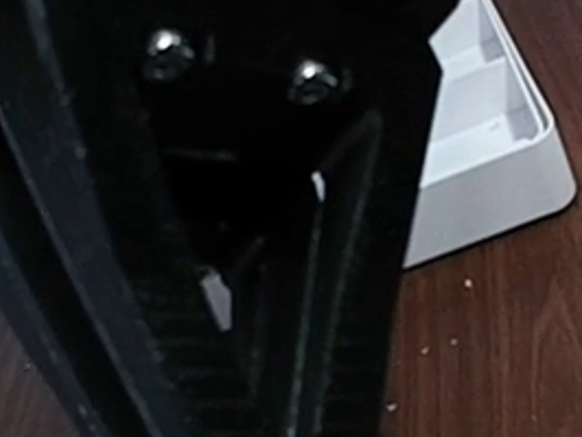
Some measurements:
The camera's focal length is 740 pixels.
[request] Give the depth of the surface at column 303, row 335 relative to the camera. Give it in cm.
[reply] about 9.3 centimeters
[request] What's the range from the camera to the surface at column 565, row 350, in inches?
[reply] about 10.1 inches
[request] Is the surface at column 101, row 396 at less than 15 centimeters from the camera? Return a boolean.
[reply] true
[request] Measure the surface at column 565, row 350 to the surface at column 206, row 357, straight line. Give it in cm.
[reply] about 21.3 centimeters
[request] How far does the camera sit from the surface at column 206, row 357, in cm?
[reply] about 7.9 centimeters
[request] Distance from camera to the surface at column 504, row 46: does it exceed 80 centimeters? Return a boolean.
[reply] false
